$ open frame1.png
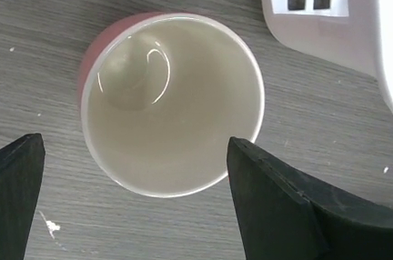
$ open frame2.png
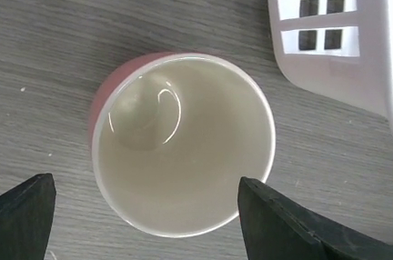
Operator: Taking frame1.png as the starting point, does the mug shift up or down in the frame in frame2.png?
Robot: down
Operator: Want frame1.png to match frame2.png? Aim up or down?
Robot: up
